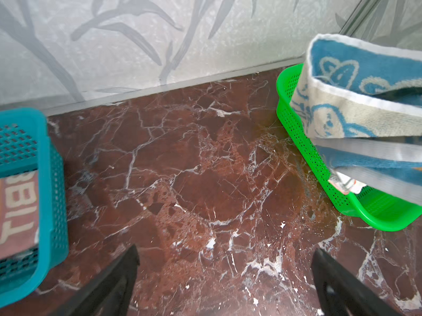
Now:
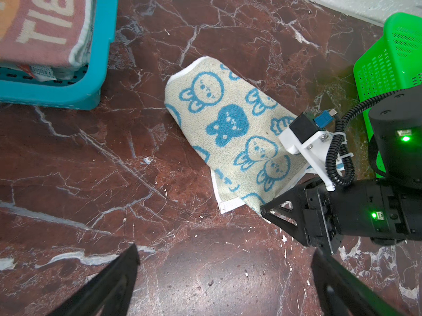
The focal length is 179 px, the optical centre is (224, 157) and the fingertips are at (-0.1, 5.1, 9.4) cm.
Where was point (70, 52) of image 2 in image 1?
[35, 234]
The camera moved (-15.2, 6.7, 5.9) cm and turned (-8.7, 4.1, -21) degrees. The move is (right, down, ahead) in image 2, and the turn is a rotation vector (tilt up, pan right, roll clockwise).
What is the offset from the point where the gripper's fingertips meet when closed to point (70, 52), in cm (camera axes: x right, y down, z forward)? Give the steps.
Match in image 1: (35, 234)
Lens distortion: small, but non-square pixels can throw off triangulation
Depth ≈ 20.4 cm
Right of the camera ≈ -17.6 cm
Down from the camera ≈ -11.3 cm
Offset = (right, down, depth) - fingertips = (-17.6, -11.3, 20.4) - (-0.1, 5.1, 9.4) = (-17.5, -16.4, 11.0) cm
Between the fingers? no
